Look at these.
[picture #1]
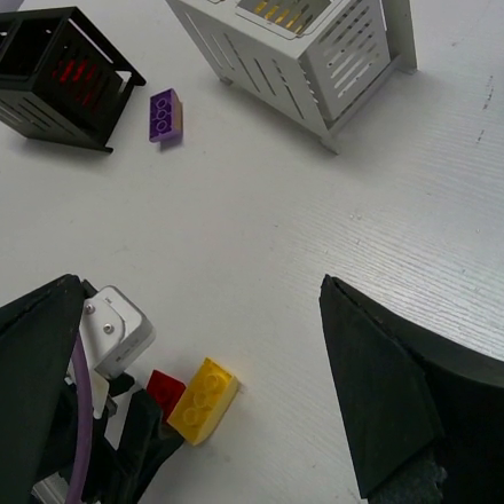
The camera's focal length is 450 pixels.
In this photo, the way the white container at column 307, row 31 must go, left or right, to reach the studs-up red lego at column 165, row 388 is left.
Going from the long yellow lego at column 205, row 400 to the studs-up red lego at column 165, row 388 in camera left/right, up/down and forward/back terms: 35 mm to the left, 3 mm up and 20 mm forward.
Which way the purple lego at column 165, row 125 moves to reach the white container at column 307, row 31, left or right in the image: right.
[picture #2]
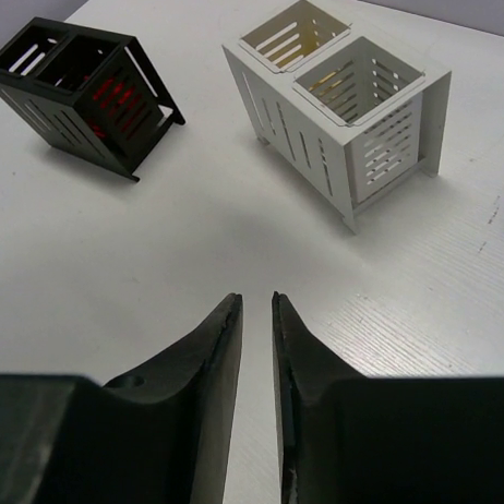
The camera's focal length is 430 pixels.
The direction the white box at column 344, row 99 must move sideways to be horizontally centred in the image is left.
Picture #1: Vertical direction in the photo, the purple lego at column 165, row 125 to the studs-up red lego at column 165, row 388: down.
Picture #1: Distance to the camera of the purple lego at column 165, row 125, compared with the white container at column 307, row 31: farther.
